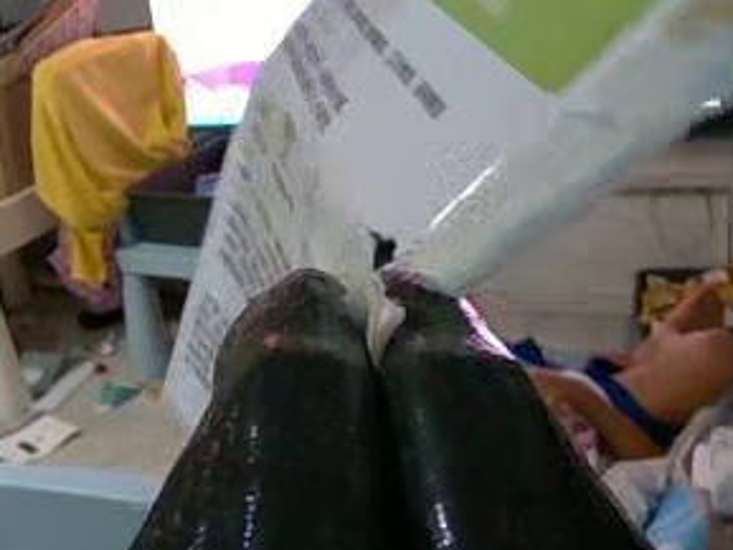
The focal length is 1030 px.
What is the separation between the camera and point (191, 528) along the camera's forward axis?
0.206 ft

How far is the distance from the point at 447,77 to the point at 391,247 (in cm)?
2.2

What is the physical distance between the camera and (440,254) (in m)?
0.107

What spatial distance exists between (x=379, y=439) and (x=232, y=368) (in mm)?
13

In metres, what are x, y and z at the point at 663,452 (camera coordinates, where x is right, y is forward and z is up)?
(0.312, 1.134, -0.188)

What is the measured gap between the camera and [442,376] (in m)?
0.075

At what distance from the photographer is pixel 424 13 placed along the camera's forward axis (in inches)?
5.27

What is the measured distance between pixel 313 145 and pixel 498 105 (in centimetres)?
4.0

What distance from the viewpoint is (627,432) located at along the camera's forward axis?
1.132m

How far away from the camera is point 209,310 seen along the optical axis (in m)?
0.182

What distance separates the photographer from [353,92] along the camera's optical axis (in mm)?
140

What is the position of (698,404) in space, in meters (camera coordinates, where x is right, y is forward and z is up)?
(0.351, 1.142, -0.137)

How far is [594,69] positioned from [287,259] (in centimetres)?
5.8

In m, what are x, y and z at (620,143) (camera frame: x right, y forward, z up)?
(0.022, 0.094, 0.012)

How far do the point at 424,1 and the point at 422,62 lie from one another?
1.1 cm

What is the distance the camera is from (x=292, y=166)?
0.486ft

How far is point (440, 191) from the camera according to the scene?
112 millimetres
